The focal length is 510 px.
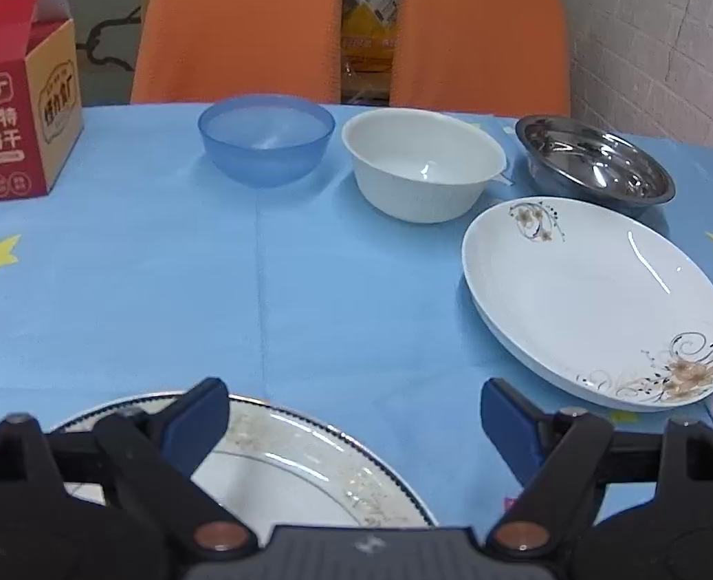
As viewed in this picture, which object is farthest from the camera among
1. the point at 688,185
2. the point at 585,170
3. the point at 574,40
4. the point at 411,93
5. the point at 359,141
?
the point at 574,40

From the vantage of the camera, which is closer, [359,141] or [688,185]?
[359,141]

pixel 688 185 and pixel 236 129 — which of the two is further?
pixel 688 185

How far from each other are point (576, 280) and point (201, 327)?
23.8 cm

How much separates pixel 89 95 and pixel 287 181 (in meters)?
1.313

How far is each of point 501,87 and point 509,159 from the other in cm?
56.2

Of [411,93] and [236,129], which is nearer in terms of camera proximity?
[236,129]

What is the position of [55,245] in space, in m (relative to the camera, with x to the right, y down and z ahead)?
(-0.199, -0.026, 0.296)

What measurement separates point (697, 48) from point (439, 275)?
79.9cm

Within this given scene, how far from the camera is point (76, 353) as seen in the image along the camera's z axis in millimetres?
237

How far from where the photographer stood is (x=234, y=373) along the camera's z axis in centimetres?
24.3

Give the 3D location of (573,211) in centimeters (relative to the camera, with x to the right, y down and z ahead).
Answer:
(15.6, -5.5, 34.3)

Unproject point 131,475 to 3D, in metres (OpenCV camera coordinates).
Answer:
(-0.037, 0.030, 0.074)

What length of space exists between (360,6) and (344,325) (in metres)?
1.083

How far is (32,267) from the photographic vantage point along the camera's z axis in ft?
0.911

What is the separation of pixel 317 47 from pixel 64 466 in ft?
2.760

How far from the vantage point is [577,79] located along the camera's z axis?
1.109 metres

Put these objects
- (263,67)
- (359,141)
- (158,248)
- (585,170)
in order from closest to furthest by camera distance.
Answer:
1. (158,248)
2. (359,141)
3. (585,170)
4. (263,67)

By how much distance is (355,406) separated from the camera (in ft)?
0.778

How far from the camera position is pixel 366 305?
0.289 metres

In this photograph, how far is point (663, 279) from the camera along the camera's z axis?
1.014 ft

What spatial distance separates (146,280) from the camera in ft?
0.932

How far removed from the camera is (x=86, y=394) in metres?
0.220
